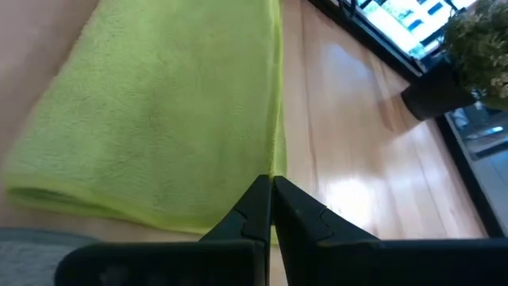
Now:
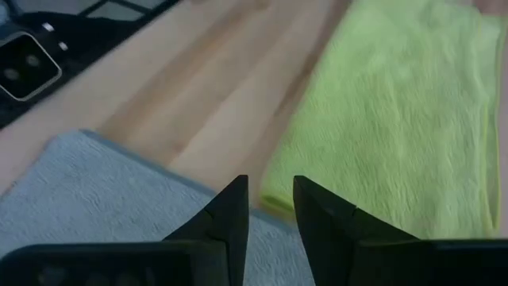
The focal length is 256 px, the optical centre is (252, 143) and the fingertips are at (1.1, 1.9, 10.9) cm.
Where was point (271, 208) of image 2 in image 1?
[35, 209]
